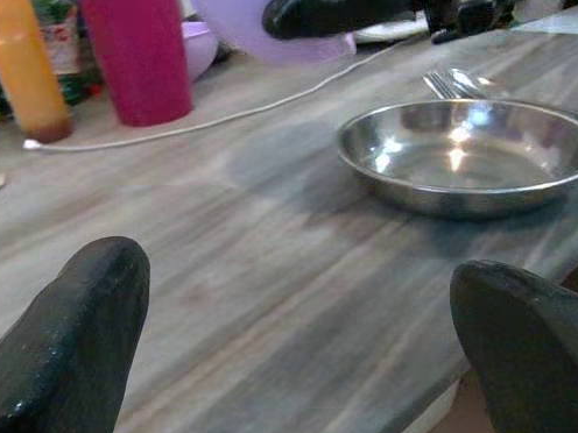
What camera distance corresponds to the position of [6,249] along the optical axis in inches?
11.87

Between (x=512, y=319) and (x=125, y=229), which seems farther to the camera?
(x=125, y=229)

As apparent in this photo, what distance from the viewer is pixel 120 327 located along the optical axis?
3.22 inches

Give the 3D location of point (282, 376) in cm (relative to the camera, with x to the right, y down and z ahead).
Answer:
(-0.3, 6.7, 19.4)

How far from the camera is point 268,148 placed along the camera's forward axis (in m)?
0.408

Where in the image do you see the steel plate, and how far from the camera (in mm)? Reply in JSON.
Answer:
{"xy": [471, 153], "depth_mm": 344}

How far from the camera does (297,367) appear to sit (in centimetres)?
19.8

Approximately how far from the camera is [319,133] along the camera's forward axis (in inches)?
16.83

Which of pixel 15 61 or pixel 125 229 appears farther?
pixel 15 61

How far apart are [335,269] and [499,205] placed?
95mm

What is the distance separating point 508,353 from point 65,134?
50.1 centimetres

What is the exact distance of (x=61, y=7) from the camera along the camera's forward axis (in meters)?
0.550

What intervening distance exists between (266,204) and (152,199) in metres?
0.088

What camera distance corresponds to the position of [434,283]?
238 millimetres

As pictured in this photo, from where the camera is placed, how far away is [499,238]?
0.876 feet

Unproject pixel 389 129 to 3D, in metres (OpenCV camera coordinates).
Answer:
(0.075, -0.064, 0.360)

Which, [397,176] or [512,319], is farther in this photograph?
[397,176]

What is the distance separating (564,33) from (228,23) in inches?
26.83
